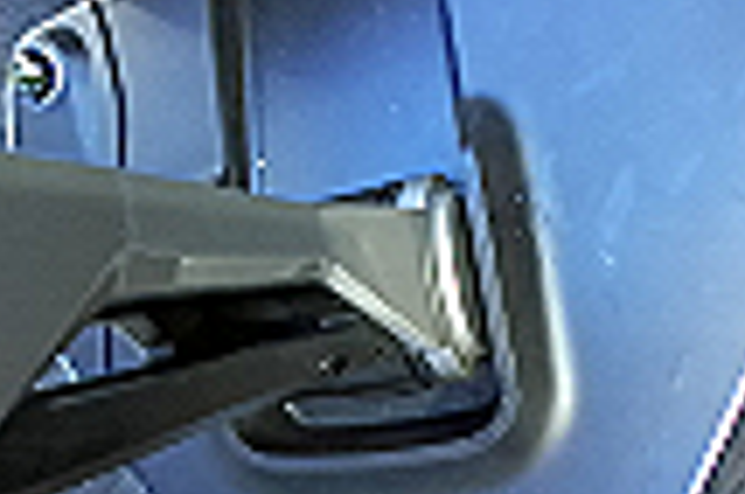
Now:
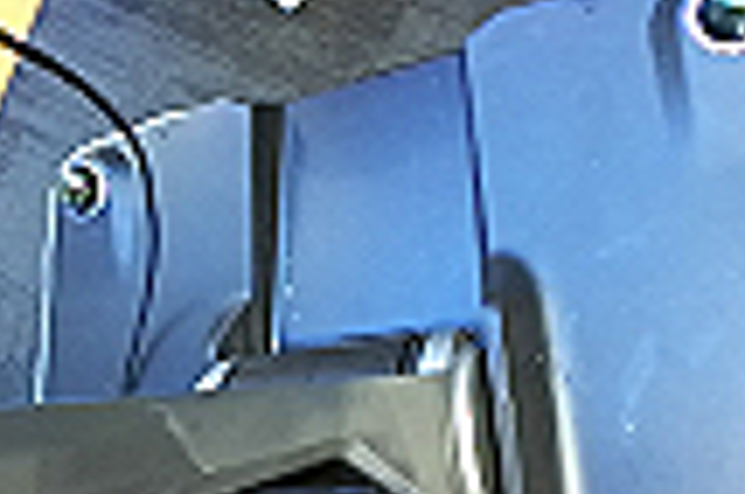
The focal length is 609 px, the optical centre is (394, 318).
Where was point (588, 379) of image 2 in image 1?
[567, 216]
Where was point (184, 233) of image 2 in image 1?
[149, 111]
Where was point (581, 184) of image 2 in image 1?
[554, 17]
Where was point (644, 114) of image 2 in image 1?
out of view
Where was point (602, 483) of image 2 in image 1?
[583, 318]
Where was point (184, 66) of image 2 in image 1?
out of view
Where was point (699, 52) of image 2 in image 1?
out of view
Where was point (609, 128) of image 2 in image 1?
out of view
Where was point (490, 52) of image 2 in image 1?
out of view
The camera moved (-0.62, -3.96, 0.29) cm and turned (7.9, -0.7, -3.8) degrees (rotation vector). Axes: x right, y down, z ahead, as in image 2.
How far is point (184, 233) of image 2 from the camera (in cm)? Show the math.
In image 1: (149, 111)
Lens distortion: small
With the camera's turn undone = (149, 111) rotated by (-7.9, 0.7, 3.8) degrees = (178, 187)
Shift in y = 187 - 233 = -46 px
Pixels from centre = 187 - 318 = -131 px
Depth = (focal length × move down - pixels from centre × move ahead) / shift = (609 × (-3.96) - (-131) × 0.29) / (-46) = (-2411.64 - (-37.99)) / (-46) = -2373.65 / (-46) = 51.6 cm
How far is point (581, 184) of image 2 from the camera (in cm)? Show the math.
In image 1: (554, 17)
Lens distortion: small
With the camera's turn undone = (554, 17) rotated by (-7.9, 0.7, 3.8) degrees = (569, 125)
Shift in y = 125 - 184 = -59 px
Pixels from centre = 125 - 318 = -193 px
Depth = (focal length × move down - pixels from centre × move ahead) / shift = (609 × (-3.96) - (-193) × 0.29) / (-59) = (-2411.64 - (-55.97)) / (-59) = -2355.67 / (-59) = 39.9 cm
